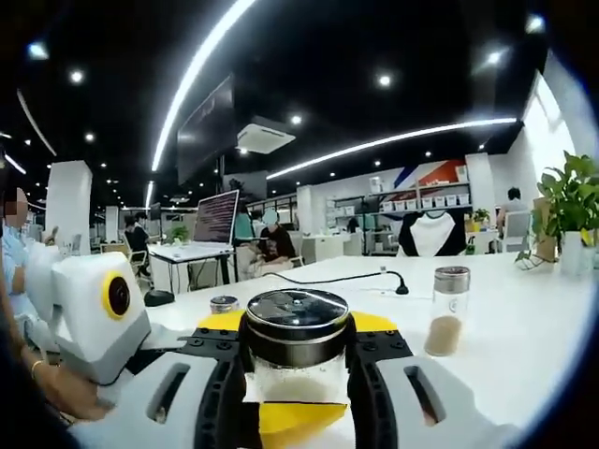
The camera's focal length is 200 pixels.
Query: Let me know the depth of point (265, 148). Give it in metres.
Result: 3.558 m.
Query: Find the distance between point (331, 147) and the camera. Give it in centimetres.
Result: 438.2 cm.
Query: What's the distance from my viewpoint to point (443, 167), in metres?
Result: 3.957 m.
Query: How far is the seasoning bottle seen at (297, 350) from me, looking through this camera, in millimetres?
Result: 78 mm.
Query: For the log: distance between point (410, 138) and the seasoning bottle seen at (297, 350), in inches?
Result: 199.7 in.
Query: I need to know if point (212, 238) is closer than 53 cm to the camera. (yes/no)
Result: No.
